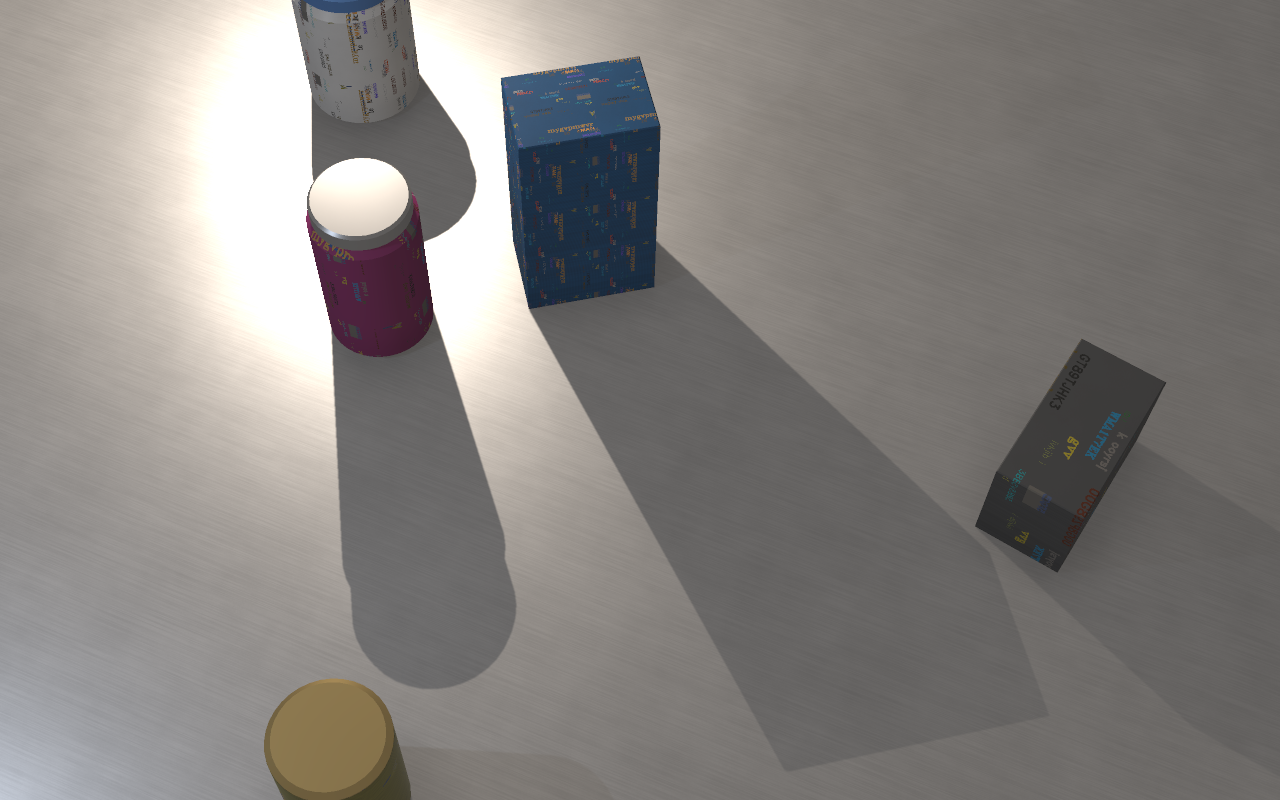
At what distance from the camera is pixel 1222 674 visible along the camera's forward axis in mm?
1138

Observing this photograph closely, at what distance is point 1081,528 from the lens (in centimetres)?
115.0

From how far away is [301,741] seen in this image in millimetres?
989

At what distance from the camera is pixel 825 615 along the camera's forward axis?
115.6 centimetres

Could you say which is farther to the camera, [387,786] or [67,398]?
[67,398]

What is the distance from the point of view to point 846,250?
1315 millimetres

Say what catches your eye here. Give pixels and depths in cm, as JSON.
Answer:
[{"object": "box", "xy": [582, 180], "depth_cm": 116.8}, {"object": "can", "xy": [335, 745], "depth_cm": 98.8}]

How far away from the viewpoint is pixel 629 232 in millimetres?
1229

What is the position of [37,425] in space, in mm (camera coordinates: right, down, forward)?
(-424, 18, 1223)

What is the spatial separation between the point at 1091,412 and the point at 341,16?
60.4cm

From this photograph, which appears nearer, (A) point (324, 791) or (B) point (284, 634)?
(A) point (324, 791)

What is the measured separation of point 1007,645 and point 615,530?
272mm

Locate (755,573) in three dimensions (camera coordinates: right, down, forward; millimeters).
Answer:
(78, 117, 1171)

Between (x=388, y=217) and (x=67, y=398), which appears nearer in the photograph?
(x=388, y=217)

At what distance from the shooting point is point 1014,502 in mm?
1141

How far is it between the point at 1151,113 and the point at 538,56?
0.49 meters

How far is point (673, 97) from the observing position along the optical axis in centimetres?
139.2

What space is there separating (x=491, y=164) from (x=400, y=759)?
51.4cm
